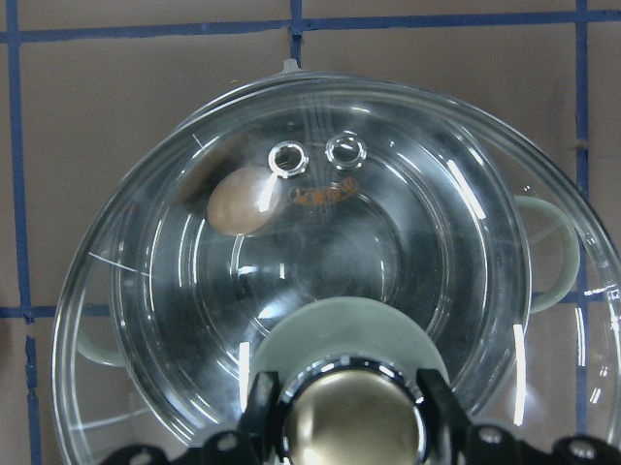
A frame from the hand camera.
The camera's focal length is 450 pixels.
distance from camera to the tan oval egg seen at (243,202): 0.249 m
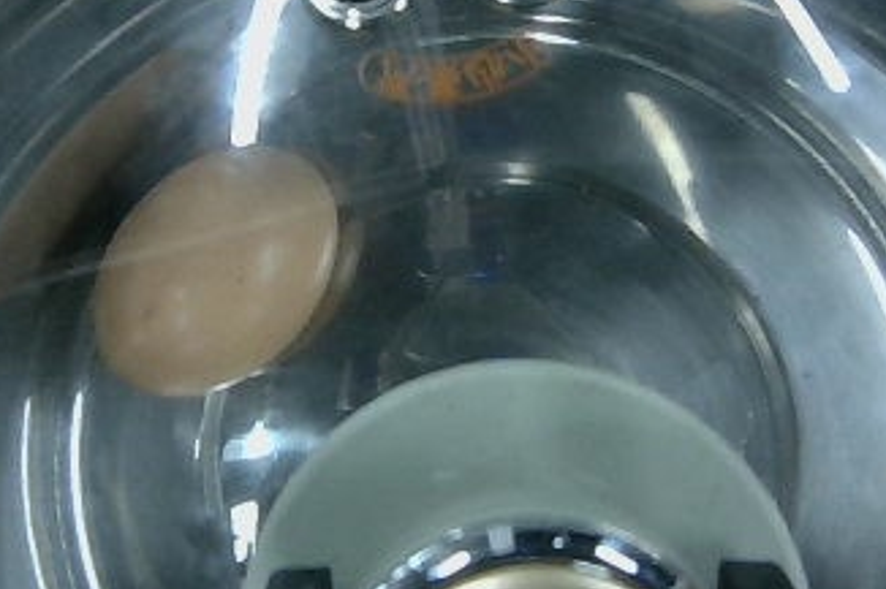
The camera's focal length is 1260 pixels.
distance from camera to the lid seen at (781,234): 0.240 m
